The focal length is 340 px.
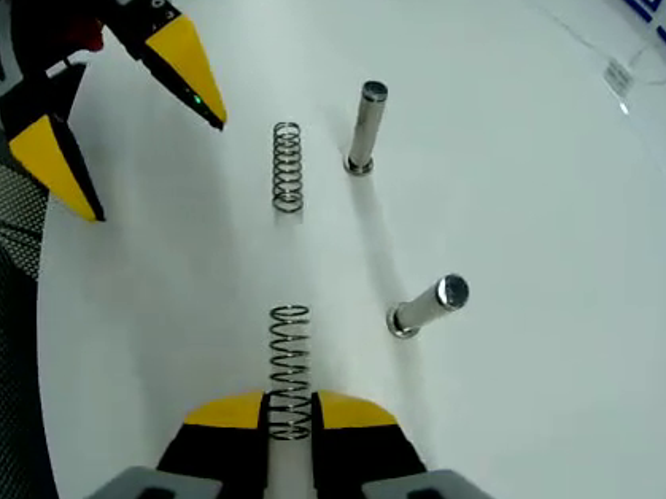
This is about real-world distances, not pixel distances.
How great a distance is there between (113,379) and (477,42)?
384 mm

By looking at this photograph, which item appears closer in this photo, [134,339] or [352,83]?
[134,339]

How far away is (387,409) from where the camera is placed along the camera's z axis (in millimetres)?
142

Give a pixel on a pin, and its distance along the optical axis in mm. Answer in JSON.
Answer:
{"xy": [431, 302], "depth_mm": 109}

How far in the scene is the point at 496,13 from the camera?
0.292 metres

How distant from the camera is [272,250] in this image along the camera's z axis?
16.5 cm

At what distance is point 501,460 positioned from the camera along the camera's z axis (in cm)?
13.4

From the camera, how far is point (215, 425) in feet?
0.256

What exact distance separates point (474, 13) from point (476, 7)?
0.92 inches

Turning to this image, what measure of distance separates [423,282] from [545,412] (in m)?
0.108

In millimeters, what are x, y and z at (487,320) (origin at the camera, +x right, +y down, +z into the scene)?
(81, 37, 160)

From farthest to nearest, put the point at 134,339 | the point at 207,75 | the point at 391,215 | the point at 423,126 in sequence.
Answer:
1. the point at 423,126
2. the point at 391,215
3. the point at 134,339
4. the point at 207,75

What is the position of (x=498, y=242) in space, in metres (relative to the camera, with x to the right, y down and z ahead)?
(0.096, -0.003, 0.177)

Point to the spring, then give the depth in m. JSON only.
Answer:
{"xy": [290, 367], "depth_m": 0.145}

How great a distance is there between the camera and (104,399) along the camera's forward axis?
127mm

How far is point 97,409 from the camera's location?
0.125 metres

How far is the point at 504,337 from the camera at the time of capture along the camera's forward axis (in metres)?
0.158

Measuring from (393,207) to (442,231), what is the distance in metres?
0.030

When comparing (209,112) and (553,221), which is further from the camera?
(553,221)
